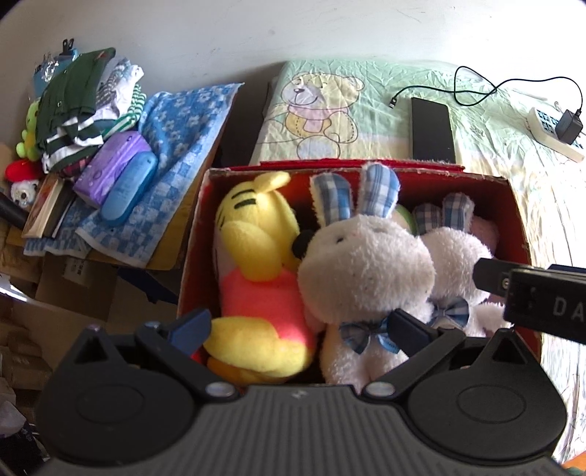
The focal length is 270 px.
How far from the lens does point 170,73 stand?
1.790 feet

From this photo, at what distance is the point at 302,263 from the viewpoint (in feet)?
0.507

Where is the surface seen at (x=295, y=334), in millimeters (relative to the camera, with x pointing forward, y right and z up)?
(161, -4, -56)

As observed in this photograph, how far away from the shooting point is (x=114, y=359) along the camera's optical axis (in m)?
0.062

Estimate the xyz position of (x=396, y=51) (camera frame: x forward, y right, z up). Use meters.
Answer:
(0.455, 0.204, 0.412)

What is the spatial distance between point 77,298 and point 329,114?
49.96 inches

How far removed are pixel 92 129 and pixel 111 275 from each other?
3.268 ft

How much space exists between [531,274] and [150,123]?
0.646 metres

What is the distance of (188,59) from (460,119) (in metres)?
0.619

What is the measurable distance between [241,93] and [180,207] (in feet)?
1.307

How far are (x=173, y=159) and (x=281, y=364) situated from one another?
1.381 ft

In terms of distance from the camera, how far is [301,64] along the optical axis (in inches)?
19.45

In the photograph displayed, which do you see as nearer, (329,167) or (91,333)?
(91,333)

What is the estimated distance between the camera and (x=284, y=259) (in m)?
0.196

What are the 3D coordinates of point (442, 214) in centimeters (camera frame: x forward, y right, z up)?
(22.7, 13.0, 2.7)

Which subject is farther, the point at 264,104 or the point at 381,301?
the point at 264,104

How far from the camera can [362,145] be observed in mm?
388

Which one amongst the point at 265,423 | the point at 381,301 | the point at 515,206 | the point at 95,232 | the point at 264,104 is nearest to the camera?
the point at 265,423

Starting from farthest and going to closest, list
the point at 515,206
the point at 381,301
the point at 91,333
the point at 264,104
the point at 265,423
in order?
the point at 264,104, the point at 515,206, the point at 381,301, the point at 91,333, the point at 265,423

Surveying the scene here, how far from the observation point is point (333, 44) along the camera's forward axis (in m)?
0.466

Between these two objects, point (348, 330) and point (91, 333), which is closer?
point (91, 333)

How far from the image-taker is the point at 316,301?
0.144 m

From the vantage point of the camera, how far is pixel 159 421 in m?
0.043
